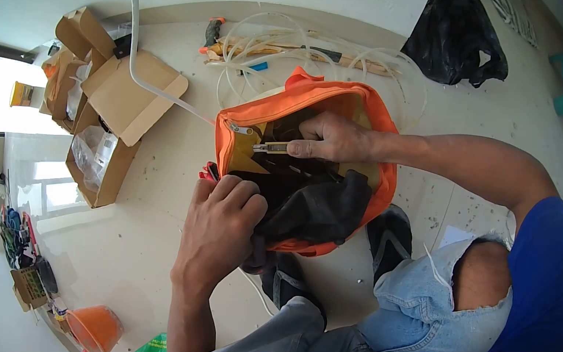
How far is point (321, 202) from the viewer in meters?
0.244

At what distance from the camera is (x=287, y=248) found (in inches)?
11.80

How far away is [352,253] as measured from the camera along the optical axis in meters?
0.510

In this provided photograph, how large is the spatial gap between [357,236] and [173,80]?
62.8cm

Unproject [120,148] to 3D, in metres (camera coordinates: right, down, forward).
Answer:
(-0.437, -0.076, 0.499)

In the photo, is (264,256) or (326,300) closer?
(264,256)

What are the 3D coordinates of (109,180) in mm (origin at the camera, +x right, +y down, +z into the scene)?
(-502, 12, 525)

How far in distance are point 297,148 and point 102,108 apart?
0.611 m

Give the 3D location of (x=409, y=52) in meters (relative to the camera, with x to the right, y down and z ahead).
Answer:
(0.315, -0.295, 0.422)

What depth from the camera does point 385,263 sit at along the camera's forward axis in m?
0.448

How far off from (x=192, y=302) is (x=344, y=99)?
403mm

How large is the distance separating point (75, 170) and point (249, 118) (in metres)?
0.700

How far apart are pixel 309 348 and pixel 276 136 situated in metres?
0.430

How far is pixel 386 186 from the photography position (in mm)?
317

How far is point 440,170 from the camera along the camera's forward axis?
22.8 cm

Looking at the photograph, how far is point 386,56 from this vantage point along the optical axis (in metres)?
0.466

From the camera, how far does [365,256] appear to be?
1.659 ft

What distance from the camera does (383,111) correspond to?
1.000 feet

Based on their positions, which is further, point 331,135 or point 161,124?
point 161,124

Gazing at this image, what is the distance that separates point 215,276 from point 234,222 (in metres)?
0.068
